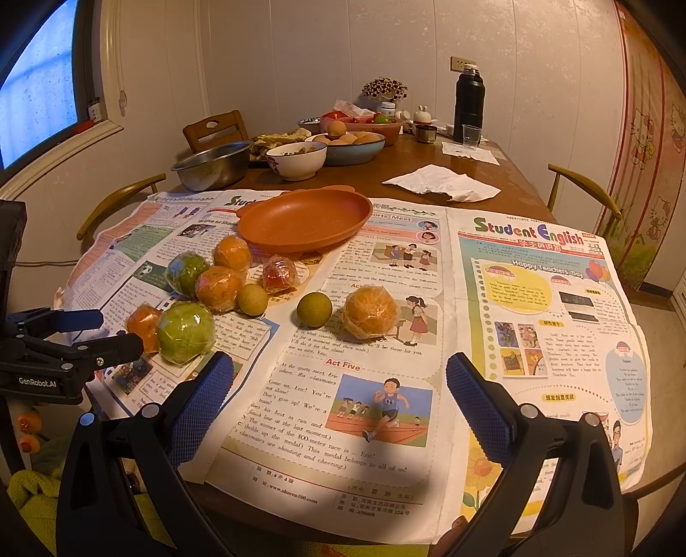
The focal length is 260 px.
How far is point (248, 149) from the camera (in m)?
0.465
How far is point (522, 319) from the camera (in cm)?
19.1
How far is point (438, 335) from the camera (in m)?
0.189
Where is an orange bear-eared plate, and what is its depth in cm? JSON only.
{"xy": [301, 219], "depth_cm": 32.5}
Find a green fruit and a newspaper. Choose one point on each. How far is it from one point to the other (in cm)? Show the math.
Green fruit: pixel (315, 308), depth ~ 19.2 cm
Newspaper: pixel (339, 434), depth ~ 13.8 cm
Difference across the image ~ 7.3 cm
Depth difference = 19.2 - 13.8 = 5.4 cm
Distance = sqrt(difference across the image**2 + depth difference**2) = sqrt(7.3**2 + 5.4**2) = 9.1 cm
